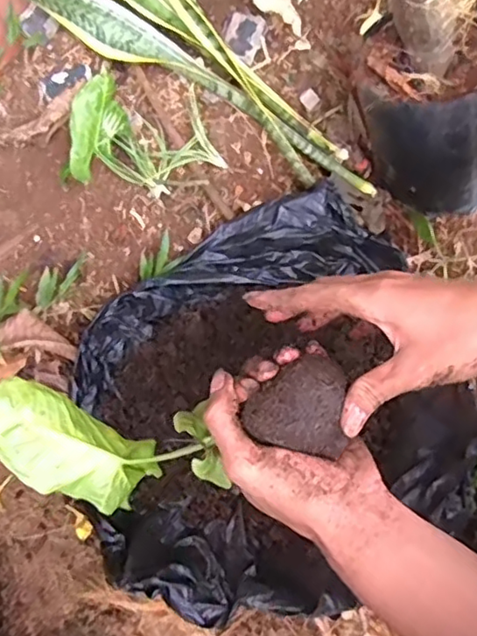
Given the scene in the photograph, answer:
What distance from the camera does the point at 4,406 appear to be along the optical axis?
0.393 meters

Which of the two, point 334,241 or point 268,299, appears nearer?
point 268,299

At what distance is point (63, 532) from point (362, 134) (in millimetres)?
540

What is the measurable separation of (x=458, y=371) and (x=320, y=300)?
0.294ft

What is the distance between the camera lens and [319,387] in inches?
13.88

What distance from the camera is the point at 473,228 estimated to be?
67.9cm

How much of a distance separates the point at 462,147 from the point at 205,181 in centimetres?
27.4

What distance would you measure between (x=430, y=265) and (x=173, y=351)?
0.309 meters

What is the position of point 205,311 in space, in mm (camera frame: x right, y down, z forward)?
(-34, -8, 630)

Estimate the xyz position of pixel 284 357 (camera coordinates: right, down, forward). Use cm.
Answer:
(2.9, 2.4, 37.4)

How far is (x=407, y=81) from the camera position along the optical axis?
1.902 feet

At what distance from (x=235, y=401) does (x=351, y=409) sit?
0.069m

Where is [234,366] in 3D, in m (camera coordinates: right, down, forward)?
(-0.003, 0.048, 0.621)

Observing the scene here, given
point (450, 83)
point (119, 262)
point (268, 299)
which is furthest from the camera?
point (119, 262)

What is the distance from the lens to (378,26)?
622 mm

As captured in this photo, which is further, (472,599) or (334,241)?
(334,241)

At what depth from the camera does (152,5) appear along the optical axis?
683 mm

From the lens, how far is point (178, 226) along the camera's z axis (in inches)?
26.97

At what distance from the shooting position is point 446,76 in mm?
576

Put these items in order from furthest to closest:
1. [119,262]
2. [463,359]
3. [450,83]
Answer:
[119,262]
[450,83]
[463,359]

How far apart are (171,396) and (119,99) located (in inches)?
13.72

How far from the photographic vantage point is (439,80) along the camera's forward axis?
1.892 feet

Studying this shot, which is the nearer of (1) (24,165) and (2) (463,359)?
(2) (463,359)
